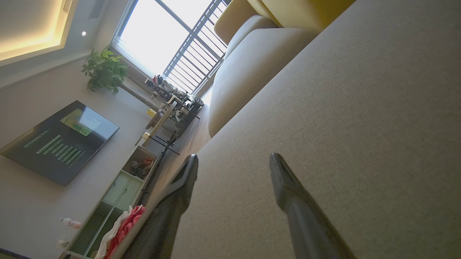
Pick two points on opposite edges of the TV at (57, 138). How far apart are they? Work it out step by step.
Physical size: about 78.1 cm
Endpoints: (40, 123), (85, 164)
Size in the image = sqrt((85 - 40)^2 + (164 - 123)^2) = 61 px
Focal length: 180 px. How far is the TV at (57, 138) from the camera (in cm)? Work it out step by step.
Depth = focal length * physical size / size in the image = 180 * 78.1 / 61 = 230.5 cm
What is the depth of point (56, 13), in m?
2.419
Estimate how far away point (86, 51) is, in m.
3.364
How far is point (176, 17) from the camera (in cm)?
339.6
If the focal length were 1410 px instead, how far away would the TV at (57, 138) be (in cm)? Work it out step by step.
Depth = focal length * physical size / size in the image = 1410 * 78.1 / 61 = 1805.3 cm
